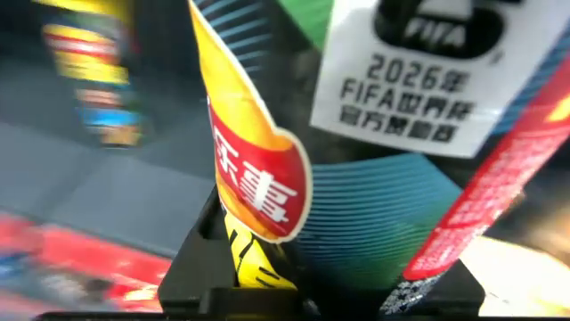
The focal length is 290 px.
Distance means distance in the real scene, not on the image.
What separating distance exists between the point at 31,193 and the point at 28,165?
0.185 feet

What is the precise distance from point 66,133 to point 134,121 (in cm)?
15.1

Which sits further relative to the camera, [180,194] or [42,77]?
[42,77]

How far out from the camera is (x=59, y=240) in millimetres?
340

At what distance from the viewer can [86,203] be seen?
1.239 ft

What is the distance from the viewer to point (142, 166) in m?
0.44

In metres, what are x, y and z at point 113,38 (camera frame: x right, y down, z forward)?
(-0.194, -0.136, 0.332)

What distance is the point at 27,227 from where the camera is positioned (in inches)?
13.52

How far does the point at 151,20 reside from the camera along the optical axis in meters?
0.45

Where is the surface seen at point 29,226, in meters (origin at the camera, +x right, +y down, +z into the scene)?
(-0.302, 0.083, 0.345)

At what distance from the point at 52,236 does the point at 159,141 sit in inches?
7.77

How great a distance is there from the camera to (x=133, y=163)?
438mm

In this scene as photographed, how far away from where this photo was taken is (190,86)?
0.51m

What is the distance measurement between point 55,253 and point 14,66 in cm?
44.0

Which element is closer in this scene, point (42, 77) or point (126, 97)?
point (126, 97)

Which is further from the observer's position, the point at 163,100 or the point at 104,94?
the point at 163,100

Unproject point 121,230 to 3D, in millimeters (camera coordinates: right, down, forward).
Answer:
(-199, 90, 357)

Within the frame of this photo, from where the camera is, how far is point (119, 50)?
34.3cm

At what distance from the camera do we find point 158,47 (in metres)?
0.48

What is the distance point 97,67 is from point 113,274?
0.25 m

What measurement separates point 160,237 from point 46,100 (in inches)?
14.72
